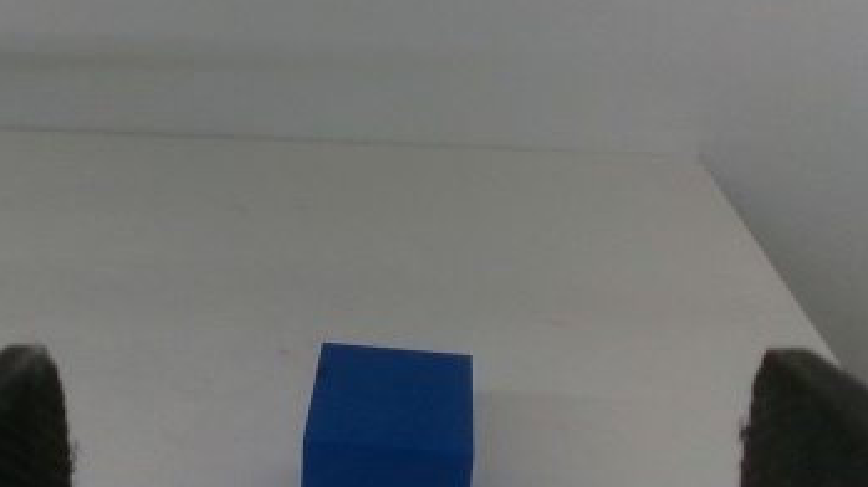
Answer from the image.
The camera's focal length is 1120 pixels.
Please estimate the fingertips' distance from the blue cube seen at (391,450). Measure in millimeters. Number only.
211
